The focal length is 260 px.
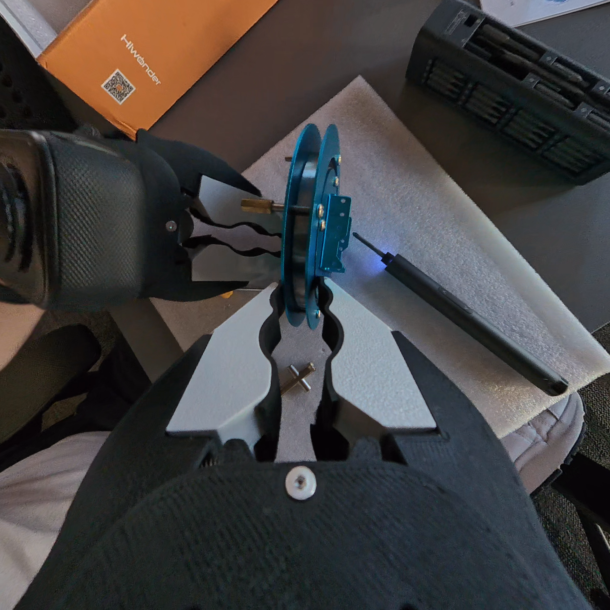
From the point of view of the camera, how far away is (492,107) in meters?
0.20

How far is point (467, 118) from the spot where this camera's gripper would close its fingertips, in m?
0.21

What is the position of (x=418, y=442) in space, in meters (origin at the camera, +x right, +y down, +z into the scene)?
(0.027, 0.033, 0.061)

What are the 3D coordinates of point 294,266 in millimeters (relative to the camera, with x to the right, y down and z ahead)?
(-5, -19, 129)

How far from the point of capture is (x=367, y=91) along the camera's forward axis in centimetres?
22.6

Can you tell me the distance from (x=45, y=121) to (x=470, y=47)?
1.238 feet

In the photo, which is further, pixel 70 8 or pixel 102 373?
pixel 102 373

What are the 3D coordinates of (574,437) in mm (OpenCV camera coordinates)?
(296, 146, 281)

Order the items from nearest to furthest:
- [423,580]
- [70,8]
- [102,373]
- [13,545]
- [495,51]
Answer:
[423,580] → [495,51] → [13,545] → [70,8] → [102,373]

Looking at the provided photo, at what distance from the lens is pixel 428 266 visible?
0.701ft

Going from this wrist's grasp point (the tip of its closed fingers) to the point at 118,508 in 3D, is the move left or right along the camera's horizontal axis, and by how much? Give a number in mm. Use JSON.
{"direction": "left", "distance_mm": 35}

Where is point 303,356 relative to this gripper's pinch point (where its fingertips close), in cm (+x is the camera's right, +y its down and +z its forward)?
(0.0, 5.9, 7.2)

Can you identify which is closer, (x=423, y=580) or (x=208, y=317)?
(x=423, y=580)

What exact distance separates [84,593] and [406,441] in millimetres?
62

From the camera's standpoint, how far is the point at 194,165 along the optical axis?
5.71 inches

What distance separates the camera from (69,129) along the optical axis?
25.3 centimetres

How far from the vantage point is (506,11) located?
21.5 centimetres

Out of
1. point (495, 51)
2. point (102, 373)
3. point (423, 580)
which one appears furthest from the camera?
point (102, 373)

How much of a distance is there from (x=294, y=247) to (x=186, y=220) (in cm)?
7.8

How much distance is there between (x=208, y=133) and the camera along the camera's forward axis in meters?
0.25

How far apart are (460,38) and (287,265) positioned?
0.21m

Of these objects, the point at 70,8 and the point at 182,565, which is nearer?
the point at 182,565

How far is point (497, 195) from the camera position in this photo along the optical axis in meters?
0.21

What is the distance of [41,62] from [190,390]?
0.26 m

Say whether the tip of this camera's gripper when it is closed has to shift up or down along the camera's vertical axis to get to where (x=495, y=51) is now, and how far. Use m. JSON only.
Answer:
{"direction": "up", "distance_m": 0.165}

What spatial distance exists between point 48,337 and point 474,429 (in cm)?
51.0

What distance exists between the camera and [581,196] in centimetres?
20.3
